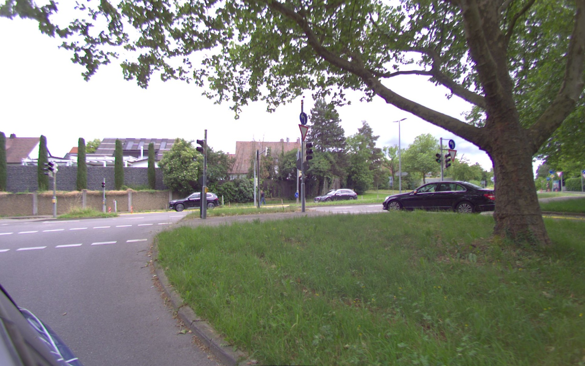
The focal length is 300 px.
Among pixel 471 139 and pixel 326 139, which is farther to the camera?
pixel 326 139

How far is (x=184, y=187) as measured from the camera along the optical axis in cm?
3396

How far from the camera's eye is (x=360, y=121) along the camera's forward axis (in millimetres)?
65538

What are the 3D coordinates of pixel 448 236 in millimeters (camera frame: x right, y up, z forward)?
(3495, -1162, 6632)

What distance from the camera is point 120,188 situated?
3376 centimetres

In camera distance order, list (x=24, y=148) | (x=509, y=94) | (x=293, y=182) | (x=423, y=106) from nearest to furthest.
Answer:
(x=509, y=94)
(x=423, y=106)
(x=293, y=182)
(x=24, y=148)

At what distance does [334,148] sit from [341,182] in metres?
5.62

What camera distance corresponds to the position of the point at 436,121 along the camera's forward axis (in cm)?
614

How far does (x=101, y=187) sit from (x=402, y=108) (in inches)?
1433

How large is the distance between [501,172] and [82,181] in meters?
37.2

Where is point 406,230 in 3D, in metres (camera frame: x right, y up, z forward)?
(2.71, -1.09, 6.97)

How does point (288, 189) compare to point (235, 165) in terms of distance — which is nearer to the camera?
point (235, 165)

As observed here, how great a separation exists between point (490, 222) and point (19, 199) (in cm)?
3739

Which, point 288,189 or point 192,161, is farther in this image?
point 288,189

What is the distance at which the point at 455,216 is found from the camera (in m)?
9.20

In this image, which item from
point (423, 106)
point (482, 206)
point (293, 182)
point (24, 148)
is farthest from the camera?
point (24, 148)

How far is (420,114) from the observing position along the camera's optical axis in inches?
250

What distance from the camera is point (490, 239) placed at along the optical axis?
19.1ft

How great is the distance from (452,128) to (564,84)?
208 cm

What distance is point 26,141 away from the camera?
190 ft

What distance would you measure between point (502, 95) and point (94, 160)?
54080 mm

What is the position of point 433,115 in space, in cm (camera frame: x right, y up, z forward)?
(295, 131, 616)

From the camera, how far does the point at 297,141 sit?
65998 millimetres
